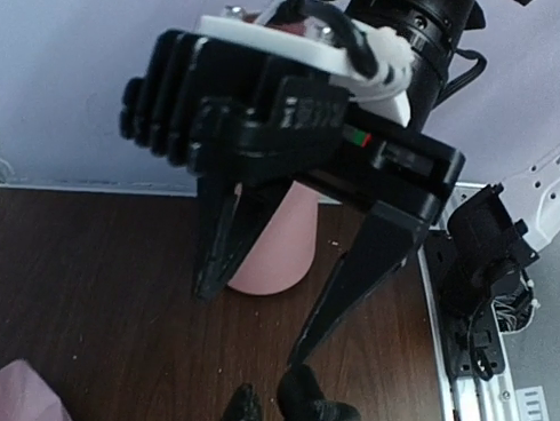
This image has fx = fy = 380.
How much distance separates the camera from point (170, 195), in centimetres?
52.3 centimetres

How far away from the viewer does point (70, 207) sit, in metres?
0.502 metres

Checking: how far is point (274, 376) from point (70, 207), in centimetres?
37.3 centimetres

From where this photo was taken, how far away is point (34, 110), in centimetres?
49.1 centimetres

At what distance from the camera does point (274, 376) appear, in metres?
0.356 metres

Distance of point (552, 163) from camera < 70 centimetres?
Yep

